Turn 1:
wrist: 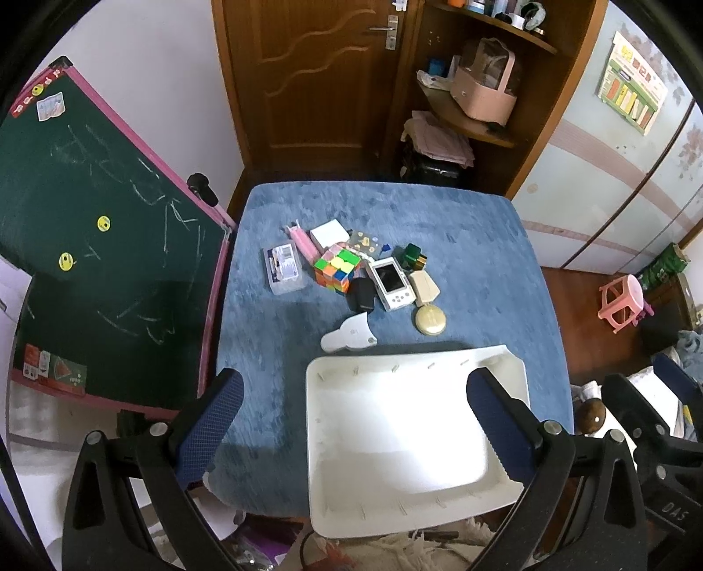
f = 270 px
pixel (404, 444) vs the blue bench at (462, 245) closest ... pixel (404, 444)
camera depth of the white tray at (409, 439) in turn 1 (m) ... 0.357
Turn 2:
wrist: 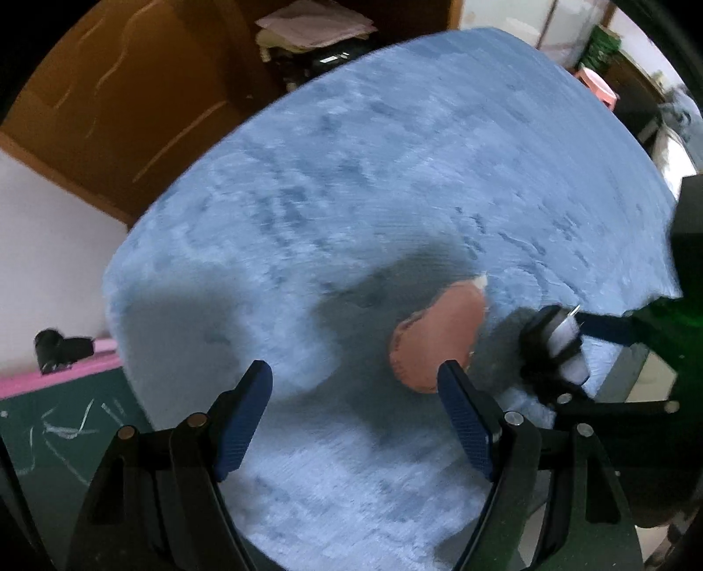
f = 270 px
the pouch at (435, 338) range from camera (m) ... 0.142
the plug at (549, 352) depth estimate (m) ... 0.117
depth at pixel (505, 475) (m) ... 0.048
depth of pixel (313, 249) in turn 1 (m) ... 0.467
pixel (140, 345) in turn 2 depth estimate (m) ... 0.171
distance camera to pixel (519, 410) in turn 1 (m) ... 0.074
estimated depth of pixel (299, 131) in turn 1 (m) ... 1.244
